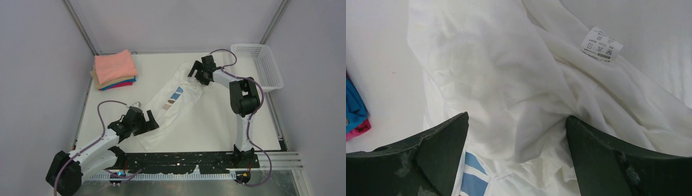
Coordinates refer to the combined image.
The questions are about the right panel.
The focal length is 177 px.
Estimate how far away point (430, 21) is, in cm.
18.0
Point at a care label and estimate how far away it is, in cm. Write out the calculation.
Pixel: (601, 44)
Opposite edges: (585, 37), (616, 56)
Size in pixels = √((616 - 585)² + (56 - 37)²) = 36 px
Physical size ≈ 2.5 cm
Depth = focal length × physical size / size in pixels = 177 × 2.5 / 36 = 12.3 cm
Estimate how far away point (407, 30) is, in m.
0.22
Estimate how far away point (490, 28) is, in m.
0.15
